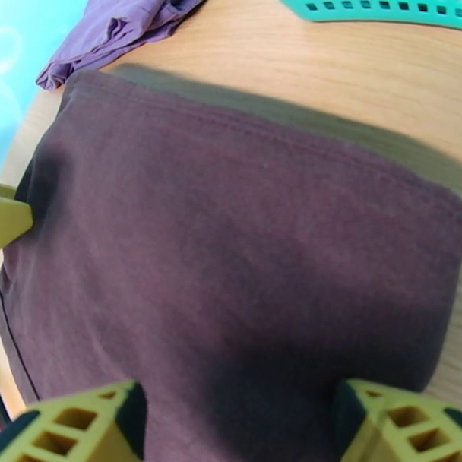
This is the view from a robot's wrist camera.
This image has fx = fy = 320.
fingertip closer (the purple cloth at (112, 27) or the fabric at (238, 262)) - the fabric
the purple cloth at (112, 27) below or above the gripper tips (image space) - above
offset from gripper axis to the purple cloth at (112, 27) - left: 121 mm, then up: 155 mm
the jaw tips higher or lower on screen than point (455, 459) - higher
